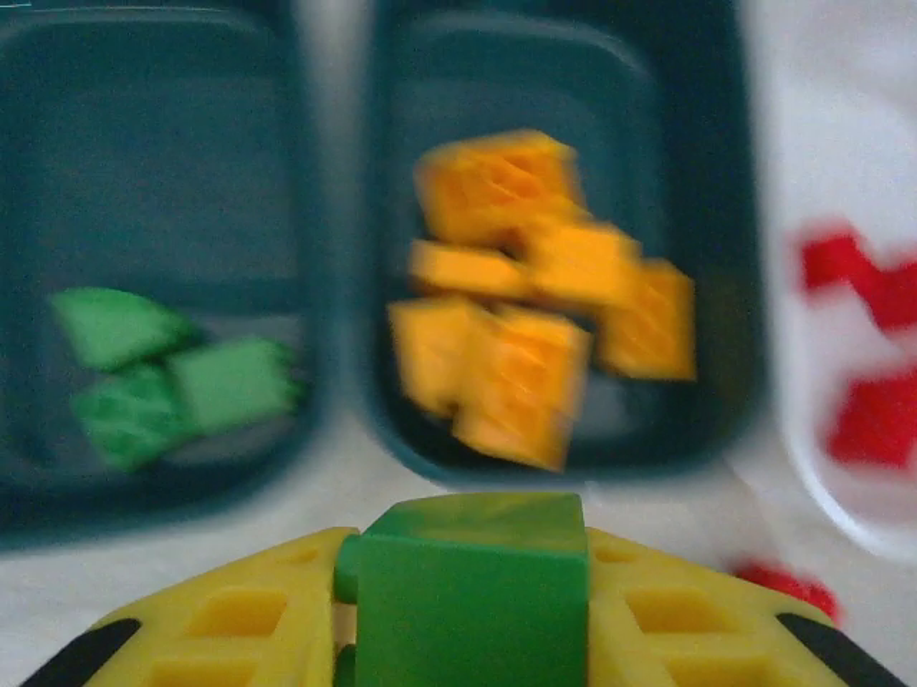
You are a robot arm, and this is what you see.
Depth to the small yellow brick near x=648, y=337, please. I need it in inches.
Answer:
9.9 in
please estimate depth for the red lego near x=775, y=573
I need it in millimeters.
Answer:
248 mm
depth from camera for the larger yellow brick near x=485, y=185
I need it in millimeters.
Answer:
231 mm
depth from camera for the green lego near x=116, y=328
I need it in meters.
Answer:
0.210 m
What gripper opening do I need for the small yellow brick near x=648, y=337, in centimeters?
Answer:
4.2 cm
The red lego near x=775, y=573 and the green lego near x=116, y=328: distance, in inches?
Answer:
11.5 in
